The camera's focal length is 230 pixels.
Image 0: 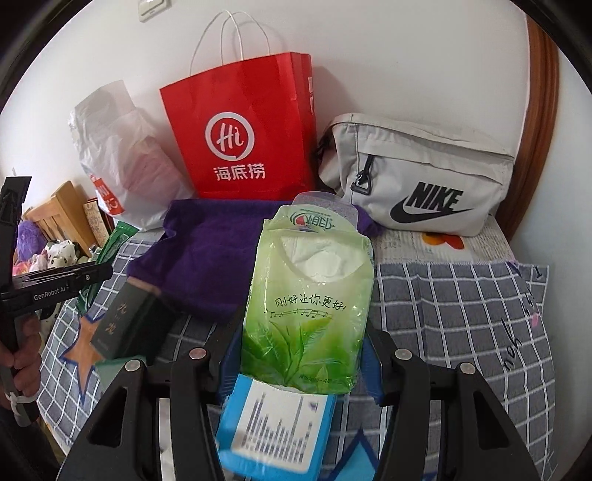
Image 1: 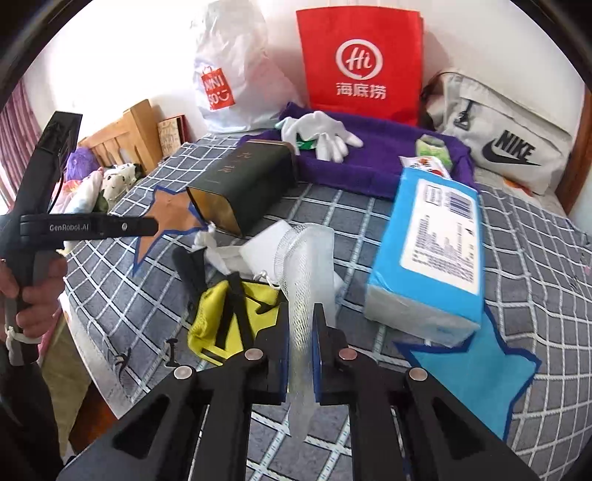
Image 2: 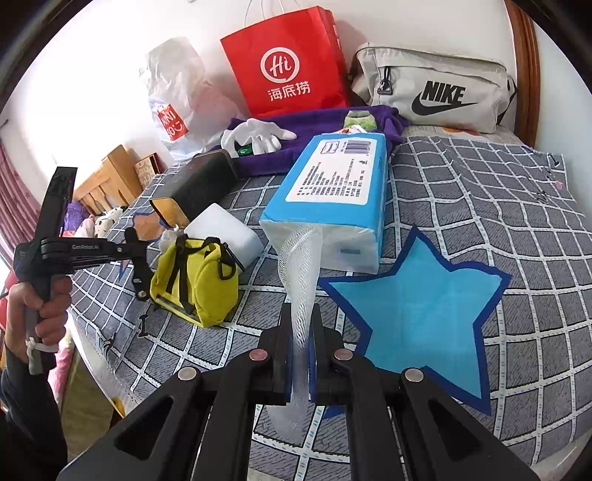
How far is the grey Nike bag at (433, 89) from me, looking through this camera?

286 mm

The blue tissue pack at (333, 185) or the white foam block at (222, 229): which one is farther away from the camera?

the white foam block

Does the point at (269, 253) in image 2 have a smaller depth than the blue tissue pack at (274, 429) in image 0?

no

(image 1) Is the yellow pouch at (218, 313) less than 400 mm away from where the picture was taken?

yes

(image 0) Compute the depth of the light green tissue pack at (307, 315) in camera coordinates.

91 mm

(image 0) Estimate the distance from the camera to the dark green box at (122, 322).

204 mm

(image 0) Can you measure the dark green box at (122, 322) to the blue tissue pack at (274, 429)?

212 mm

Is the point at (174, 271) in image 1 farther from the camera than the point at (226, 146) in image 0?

no

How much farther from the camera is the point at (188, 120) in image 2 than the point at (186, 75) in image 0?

93 mm

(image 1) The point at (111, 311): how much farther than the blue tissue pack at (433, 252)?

58 mm

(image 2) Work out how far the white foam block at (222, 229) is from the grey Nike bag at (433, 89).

430 mm

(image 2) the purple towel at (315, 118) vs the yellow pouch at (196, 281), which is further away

the purple towel

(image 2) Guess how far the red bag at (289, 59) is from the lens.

337 mm

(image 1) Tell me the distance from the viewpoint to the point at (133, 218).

157 mm

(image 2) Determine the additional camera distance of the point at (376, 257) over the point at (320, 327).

66 mm

